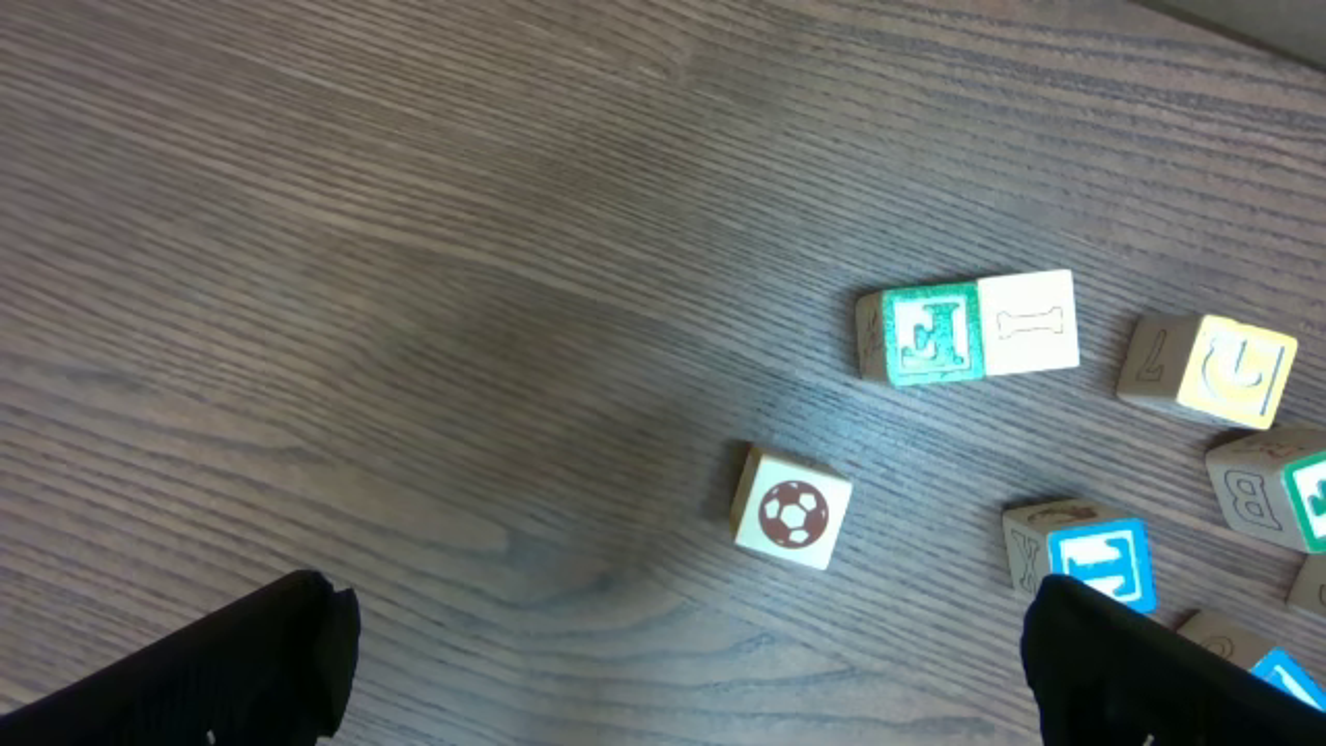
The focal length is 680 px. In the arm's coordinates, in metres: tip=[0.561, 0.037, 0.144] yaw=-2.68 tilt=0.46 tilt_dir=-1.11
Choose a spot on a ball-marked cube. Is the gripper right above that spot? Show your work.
Ball-marked cube: pixel (790, 506)
Where the gripper would land: (661, 469)
Error right in the image ≈ 0.041 m
Error up in the image ≈ -0.007 m
Image right, in the arm's axes = (cos(yaw), sin(yaw)) = (cos(-2.68), sin(-2.68)) = (-0.895, -0.445)
Image up, in the arm's axes = (-sin(yaw), cos(yaw)) = (0.445, -0.895)
Move = error right × image right + error up × image up = 0.041 × (-0.895, -0.445) + (-0.007) × (0.445, -0.895) = (-0.040, -0.012) m
Target = tip + move = (0.561, 0.037) + (-0.040, -0.012) = (0.521, 0.025) m
Distance to move = √((-0.040)² + (-0.012)²) = 0.042 m
Lined up (within 0.02 m)? 0.042 ≥ 0.02, so no
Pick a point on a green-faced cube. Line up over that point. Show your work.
Green-faced cube: pixel (1269, 469)
Where the gripper would land: (661, 469)
Error right in the image ≈ 0.194 m
Error up in the image ≈ 0.006 m
Image right, in the arm's axes = (cos(yaw), sin(yaw)) = (cos(-2.68), sin(-2.68)) = (-0.895, -0.445)
Image up, in the arm's axes = (-sin(yaw), cos(yaw)) = (0.445, -0.895)
Move = error right × image right + error up × image up = 0.194 × (-0.895, -0.445) + 0.006 × (0.445, -0.895) = (-0.171, -0.092) m
Target = tip + move = (0.561, 0.037) + (-0.171, -0.092) = (0.390, -0.055) m
Distance to move = √((-0.171)² + (-0.092)²) = 0.194 m
Already lined up (within 0.02 m)? 0.194 ≥ 0.02, so no
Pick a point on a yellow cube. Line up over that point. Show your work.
Yellow cube: pixel (1208, 363)
Where the gripper would land: (661, 469)
Error right in the image ≈ 0.170 m
Error up in the image ≈ 0.039 m
Image right, in the arm's axes = (cos(yaw), sin(yaw)) = (cos(-2.68), sin(-2.68)) = (-0.895, -0.445)
Image up, in the arm's axes = (-sin(yaw), cos(yaw)) = (0.445, -0.895)
Move = error right × image right + error up × image up = 0.170 × (-0.895, -0.445) + 0.039 × (0.445, -0.895) = (-0.135, -0.111) m
Target = tip + move = (0.561, 0.037) + (-0.135, -0.111) = (0.426, -0.074) m
Distance to move = √((-0.135)² + (-0.111)²) = 0.175 m
Already lined up (within 0.02 m)? 0.175 ≥ 0.02, so no
